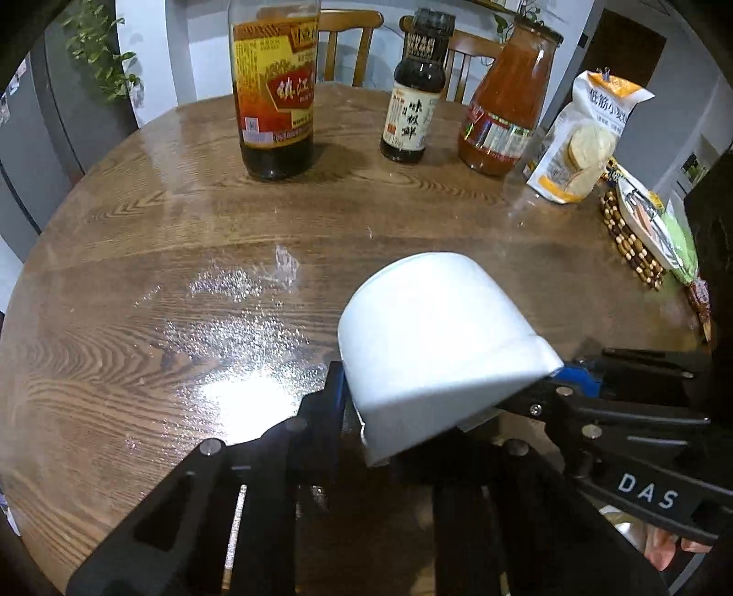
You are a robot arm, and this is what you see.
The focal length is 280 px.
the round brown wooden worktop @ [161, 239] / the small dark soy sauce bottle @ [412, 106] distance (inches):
9.2
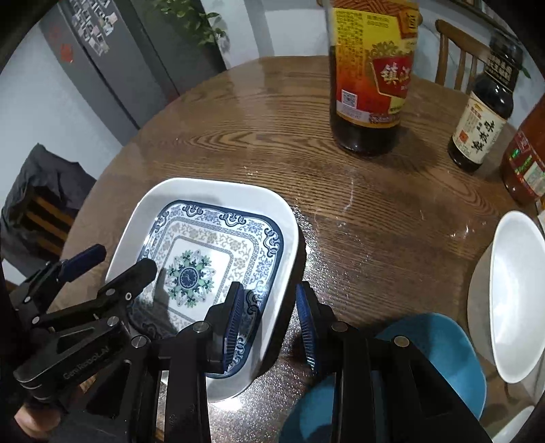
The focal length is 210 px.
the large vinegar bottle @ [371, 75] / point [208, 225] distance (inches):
6.2
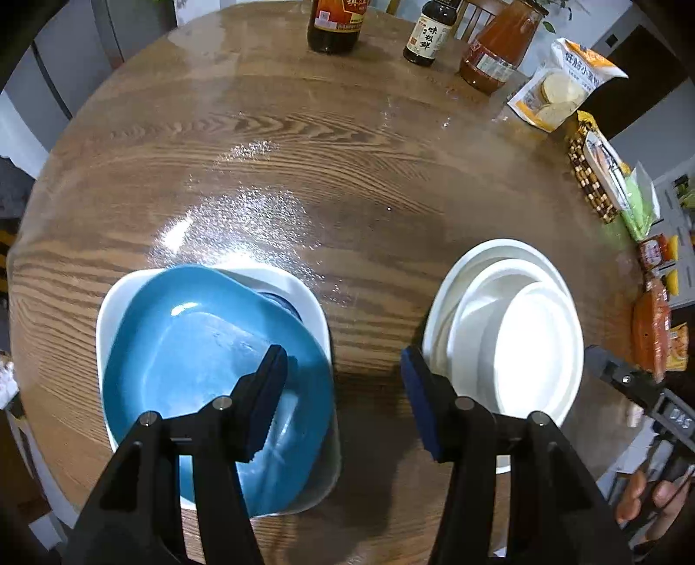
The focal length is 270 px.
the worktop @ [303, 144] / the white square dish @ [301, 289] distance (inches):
5.0
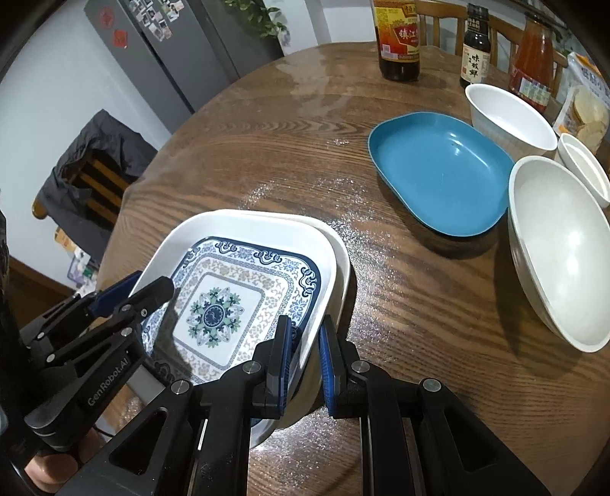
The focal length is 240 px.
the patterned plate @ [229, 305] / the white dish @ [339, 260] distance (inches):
3.1
